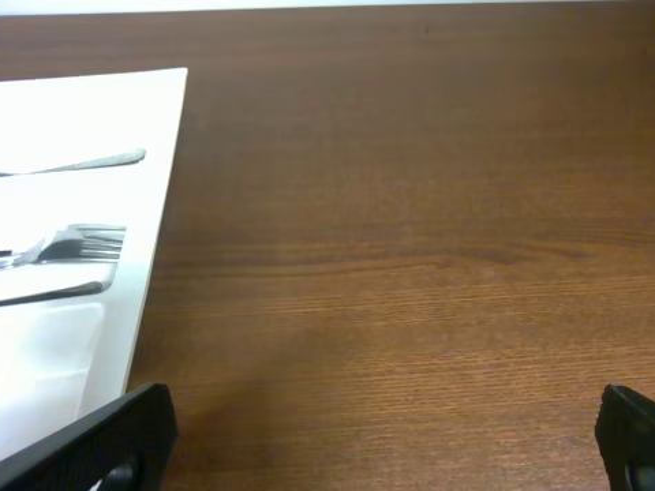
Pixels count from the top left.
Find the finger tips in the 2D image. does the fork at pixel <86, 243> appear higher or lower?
The fork at pixel <86, 243> is higher in the 2D image.
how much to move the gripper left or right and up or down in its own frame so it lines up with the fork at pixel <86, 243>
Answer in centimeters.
To center the fork at pixel <86, 243> on the tool axis, the gripper moves 19.7 cm to the left and 5.0 cm down.
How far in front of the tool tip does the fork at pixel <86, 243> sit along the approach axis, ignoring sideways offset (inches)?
The gripper's remaining advance to be level with the fork at pixel <86, 243> is 7.6 in.
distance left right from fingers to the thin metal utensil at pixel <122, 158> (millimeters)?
The lateral shift required before the jaws line up with the thin metal utensil at pixel <122, 158> is 213 mm to the left.
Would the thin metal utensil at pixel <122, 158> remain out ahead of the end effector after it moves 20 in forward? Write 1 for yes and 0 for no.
0
